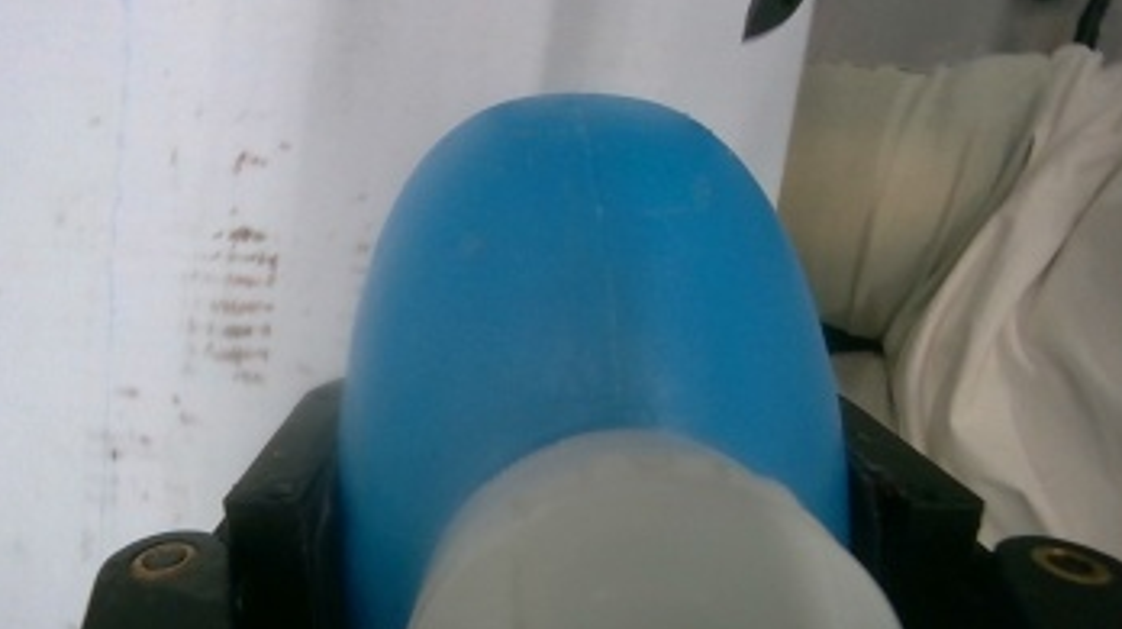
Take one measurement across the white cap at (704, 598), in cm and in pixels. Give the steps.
Physical size ≈ 3.9 cm
Edge pixels: (420, 598), (881, 598)
Apparent size = 881 - 420 = 461 px
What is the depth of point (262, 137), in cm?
32.1
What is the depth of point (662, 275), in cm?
7.7
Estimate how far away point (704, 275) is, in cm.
7.8
